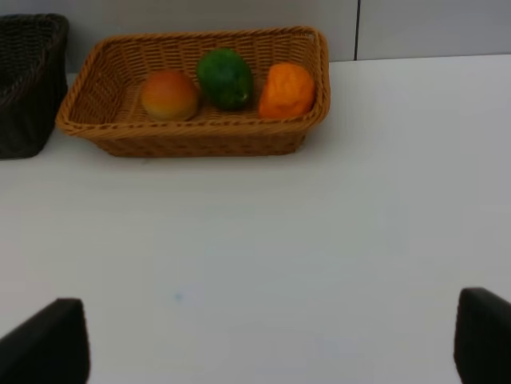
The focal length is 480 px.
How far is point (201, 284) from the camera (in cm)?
46.3
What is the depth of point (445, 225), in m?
0.49
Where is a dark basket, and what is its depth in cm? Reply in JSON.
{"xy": [28, 87], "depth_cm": 54.9}
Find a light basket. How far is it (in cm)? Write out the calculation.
Position in the image: (200, 140)
Edge pixels: (63, 102), (330, 88)
Size in the image = √((330 - 63)² + (102 - 88)²) = 267 px
Real size ≈ 30.3 cm
Depth = focal length × real size / size in the image = 480 × 30.3 / 267 = 54.5 cm
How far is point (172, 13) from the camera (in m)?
0.66
